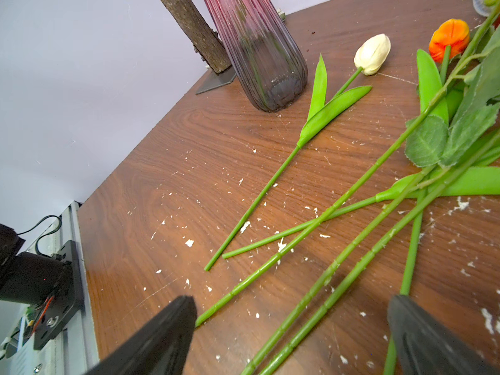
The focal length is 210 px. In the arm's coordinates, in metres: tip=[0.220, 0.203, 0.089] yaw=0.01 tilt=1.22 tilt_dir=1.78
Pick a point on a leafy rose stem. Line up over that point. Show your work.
Leafy rose stem: at (280, 360)
Spot straight below the gripper: (333, 334)
Offset right in the image ≈ -0.040 m
Offset up in the image ≈ -0.014 m
Image right, in the arm's axes = (cos(yaw), sin(yaw)) = (cos(0.01), sin(0.01)) = (1.000, 0.010)
Image up, in the arm's axes = (-sin(yaw), cos(yaw)) = (-0.010, 1.000)
Move = offset right × image right + offset up × image up = -0.040 × (1.000, 0.010) + (-0.014) × (-0.010, 1.000) = (-0.040, -0.014) m
Goal = tip + move = (0.220, 0.203) + (-0.040, -0.014) = (0.180, 0.189) m
Distance to move = √((-0.040)² + (-0.014)²) = 0.042 m
Lined up to begin with (within 0.02 m)? 0.042 ≥ 0.02, so no
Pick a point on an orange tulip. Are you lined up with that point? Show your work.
Orange tulip: at (451, 35)
Spot straight below the gripper: (333, 334)
Offset right in the image ≈ 0.161 m
Offset up in the image ≈ 0.214 m
Image right, in the arm's axes = (cos(yaw), sin(yaw)) = (cos(0.01), sin(0.01)) = (1.000, 0.010)
Image up, in the arm's axes = (-sin(yaw), cos(yaw)) = (-0.010, 1.000)
Move = offset right × image right + offset up × image up = 0.161 × (1.000, 0.010) + 0.214 × (-0.010, 1.000) = (0.159, 0.216) m
Goal = tip + move = (0.220, 0.203) + (0.159, 0.216) = (0.379, 0.419) m
Distance to move = √(0.159² + 0.216²) = 0.268 m
Lined up (within 0.02 m)? 0.268 ≥ 0.02, so no
